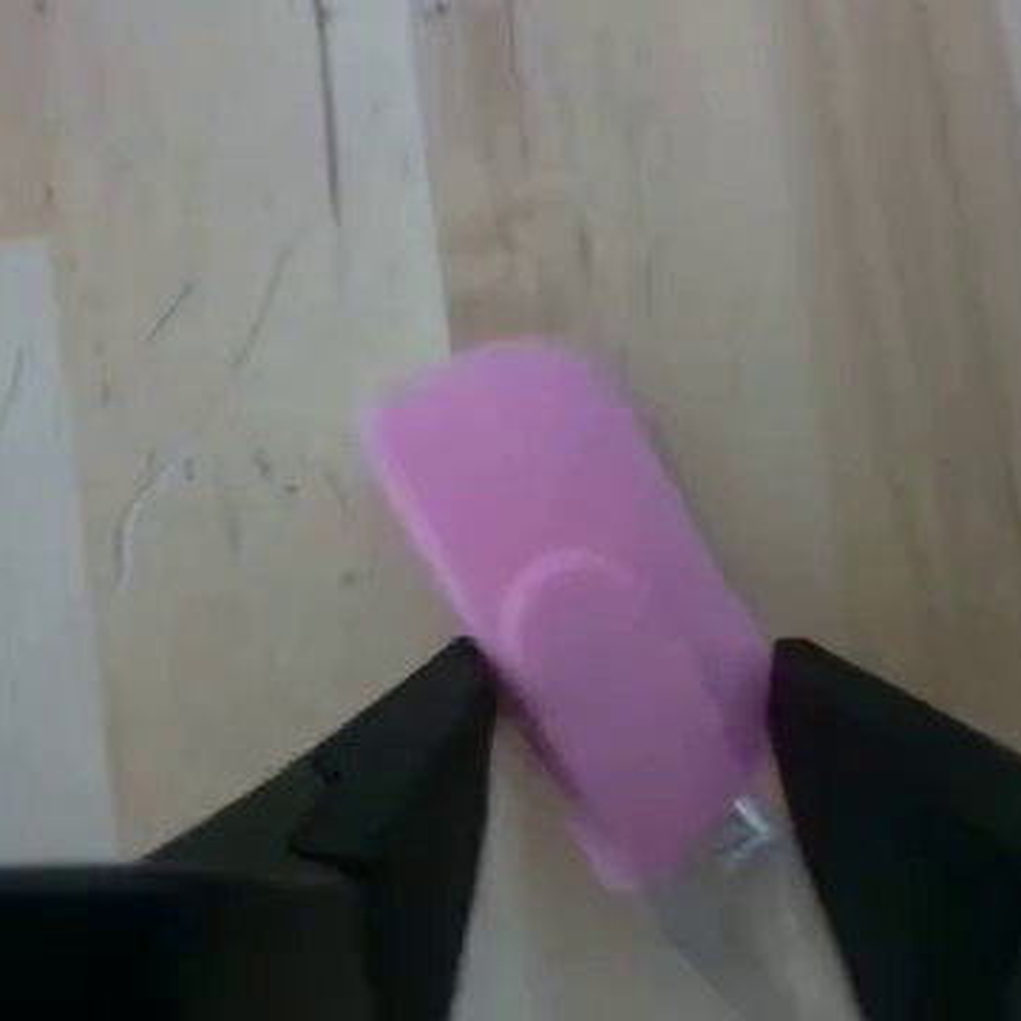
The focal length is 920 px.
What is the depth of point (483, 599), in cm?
10.0
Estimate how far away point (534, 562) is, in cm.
9.9
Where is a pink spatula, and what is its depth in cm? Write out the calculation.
Pixel: (557, 582)
Endpoints: (457, 357), (717, 822)
Size in pixels = √((717 − 457)² + (822 − 357)²) = 533 px
Physical size ≈ 6.0 cm
Distance = focal length × physical size ÷ size in pixels = 920 × 6.0 ÷ 533 = 10.4 cm
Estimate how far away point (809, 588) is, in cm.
10.9
